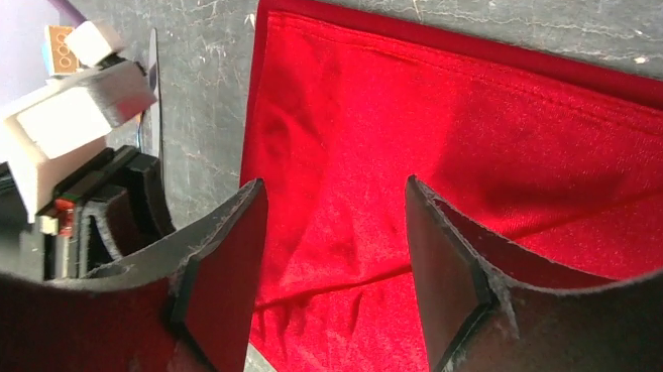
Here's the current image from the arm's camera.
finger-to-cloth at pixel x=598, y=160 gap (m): 0.085
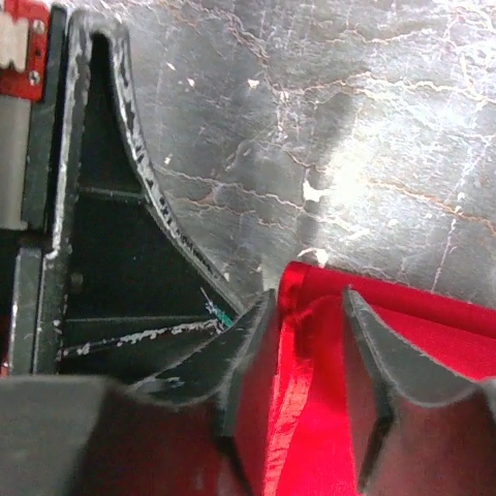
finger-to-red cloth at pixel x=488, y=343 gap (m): 0.061
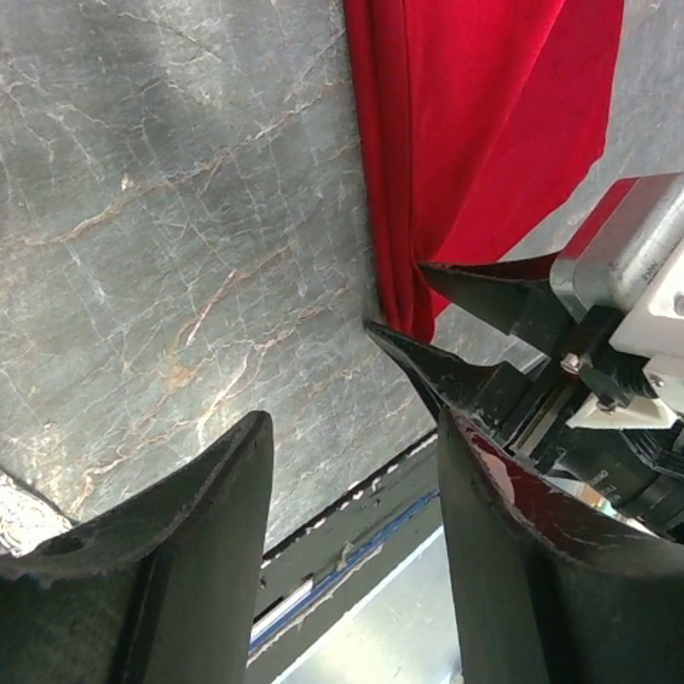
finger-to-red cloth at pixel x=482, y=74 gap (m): 0.207
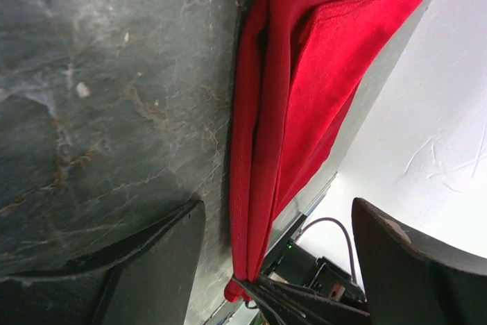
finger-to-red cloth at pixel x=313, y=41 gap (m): 0.085
